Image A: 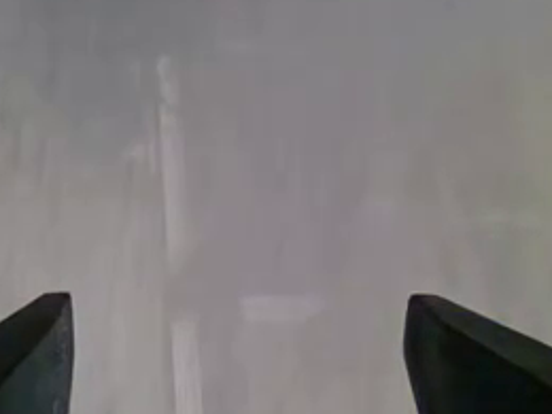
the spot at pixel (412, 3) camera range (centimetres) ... 30.4
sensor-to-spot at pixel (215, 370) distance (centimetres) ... 20.5
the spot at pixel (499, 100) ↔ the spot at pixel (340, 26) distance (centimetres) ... 7.3
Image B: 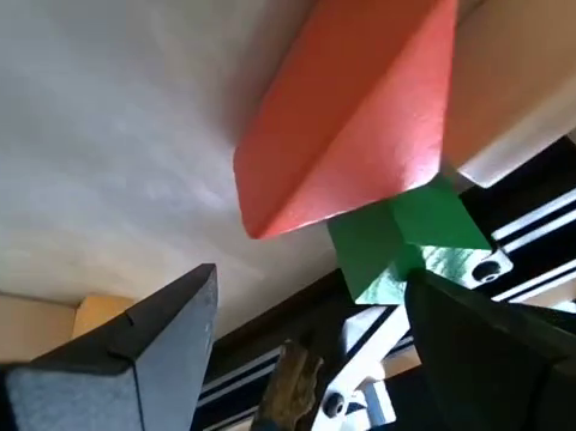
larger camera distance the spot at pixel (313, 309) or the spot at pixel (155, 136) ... spot at pixel (313, 309)
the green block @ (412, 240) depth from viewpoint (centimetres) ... 10.4
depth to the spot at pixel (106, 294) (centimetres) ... 15.0
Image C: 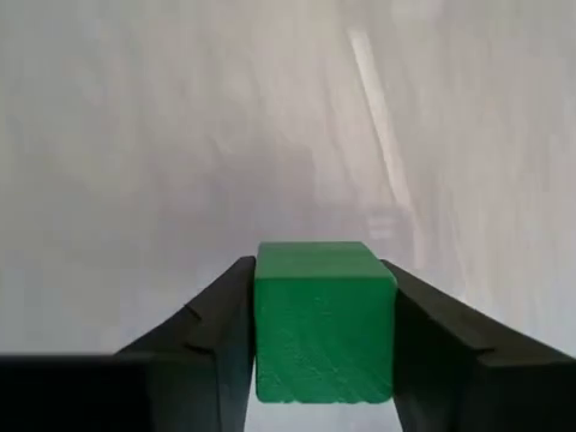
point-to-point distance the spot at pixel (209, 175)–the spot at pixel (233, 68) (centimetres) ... 4.3
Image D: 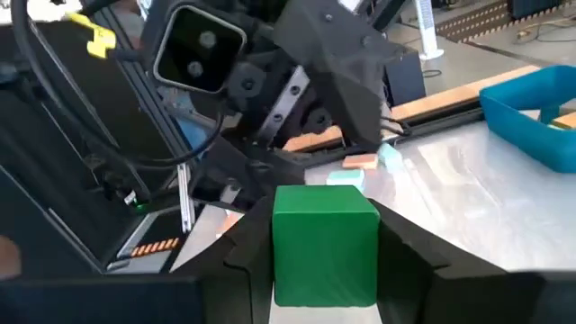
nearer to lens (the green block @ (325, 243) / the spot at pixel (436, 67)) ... green block @ (325, 243)
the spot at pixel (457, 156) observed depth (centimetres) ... 46.8
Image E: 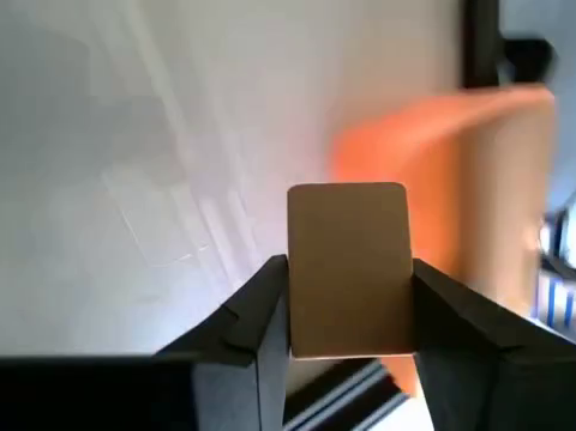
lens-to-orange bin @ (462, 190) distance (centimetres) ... 29.1
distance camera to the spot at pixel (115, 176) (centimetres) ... 18.3
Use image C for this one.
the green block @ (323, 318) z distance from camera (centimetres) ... 8.1
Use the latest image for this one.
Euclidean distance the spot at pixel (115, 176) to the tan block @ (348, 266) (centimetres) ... 13.1
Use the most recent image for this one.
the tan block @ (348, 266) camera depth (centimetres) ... 9.8
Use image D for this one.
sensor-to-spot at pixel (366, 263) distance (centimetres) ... 8.1
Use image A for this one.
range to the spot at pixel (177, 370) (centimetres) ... 20.1
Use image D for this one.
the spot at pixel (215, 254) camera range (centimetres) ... 6.3
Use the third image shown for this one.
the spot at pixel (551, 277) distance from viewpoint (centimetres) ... 16.0
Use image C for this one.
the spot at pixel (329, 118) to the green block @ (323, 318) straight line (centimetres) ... 9.2
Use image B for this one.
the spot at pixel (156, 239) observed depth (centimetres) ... 12.9
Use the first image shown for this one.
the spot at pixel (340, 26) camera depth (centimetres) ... 28.3
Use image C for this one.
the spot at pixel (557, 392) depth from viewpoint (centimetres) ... 4.4
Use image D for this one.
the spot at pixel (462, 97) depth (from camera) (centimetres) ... 62.6
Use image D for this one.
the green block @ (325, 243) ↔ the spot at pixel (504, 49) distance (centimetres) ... 401.7
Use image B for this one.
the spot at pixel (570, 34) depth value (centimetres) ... 7.2
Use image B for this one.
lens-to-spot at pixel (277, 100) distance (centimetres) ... 8.8
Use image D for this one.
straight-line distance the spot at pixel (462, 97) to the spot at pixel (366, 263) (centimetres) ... 67.3
